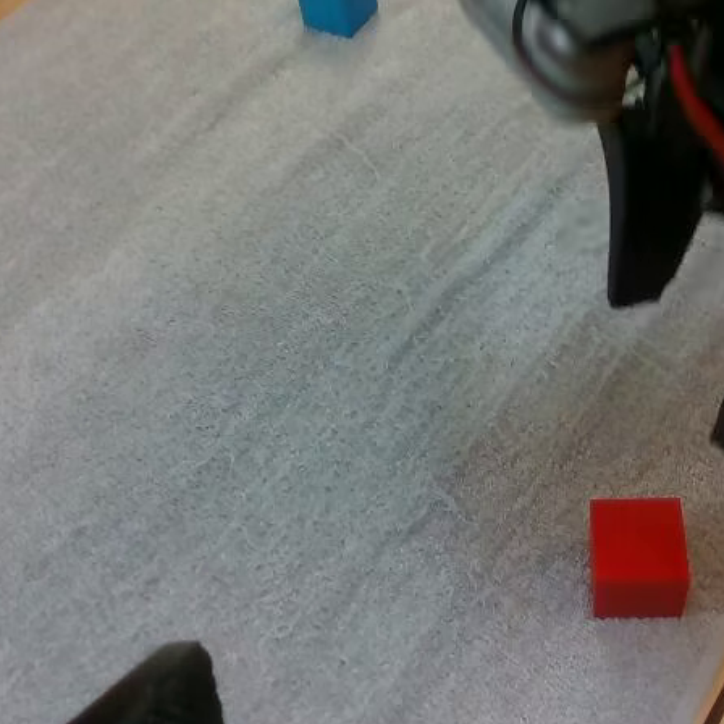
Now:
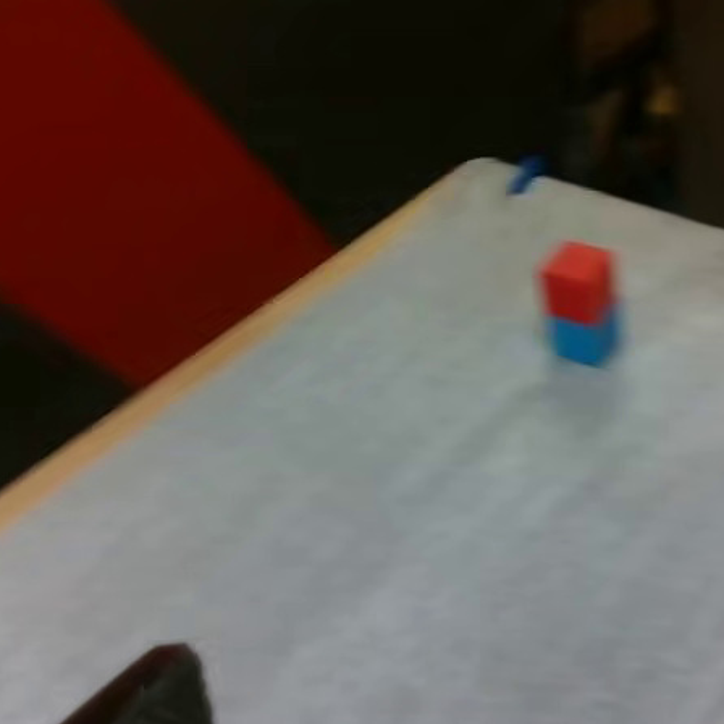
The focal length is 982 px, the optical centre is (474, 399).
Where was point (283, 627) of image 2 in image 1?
[25, 289]
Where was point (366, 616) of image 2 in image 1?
[109, 273]
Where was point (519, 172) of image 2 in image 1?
out of view
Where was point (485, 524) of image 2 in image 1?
[230, 185]
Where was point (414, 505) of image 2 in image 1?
[157, 172]
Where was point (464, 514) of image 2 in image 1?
[209, 177]
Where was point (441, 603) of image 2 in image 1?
[186, 256]
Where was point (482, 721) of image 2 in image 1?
[225, 351]
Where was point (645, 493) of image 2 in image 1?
[387, 148]
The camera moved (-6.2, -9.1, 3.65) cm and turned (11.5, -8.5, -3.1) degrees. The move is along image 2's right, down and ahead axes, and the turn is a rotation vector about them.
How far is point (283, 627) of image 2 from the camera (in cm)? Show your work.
Match in image 1: (25, 289)
Lens distortion: small
With the camera's turn undone = (25, 289) rotated by (-11.5, 8.5, 3.1) degrees = (194, 469)
Parallax in y = 469 - 627 = -158 px
Pixels from centre = 469 - 399 = 70 px
Depth = (focal length * move down - pixels from centre * move ahead) / parallax = (982 * (-9.1) - 70 * 3.65) / (-158) = (-8936.2 - 255.5) / (-158) = -9191.7 / (-158) = 58.2 cm
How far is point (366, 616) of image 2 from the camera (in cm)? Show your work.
Match in image 1: (109, 273)
Lens distortion: small
With the camera's turn undone = (109, 273) rotated by (-11.5, 8.5, 3.1) degrees = (271, 458)
Parallax in y = 458 - 616 = -158 px
Pixels from centre = 458 - 399 = 59 px
Depth = (focal length * move down - pixels from centre * move ahead) / parallax = (982 * (-9.1) - 59 * 3.65) / (-158) = (-8936.2 - 215.35) / (-158) = -9151.55 / (-158) = 57.9 cm
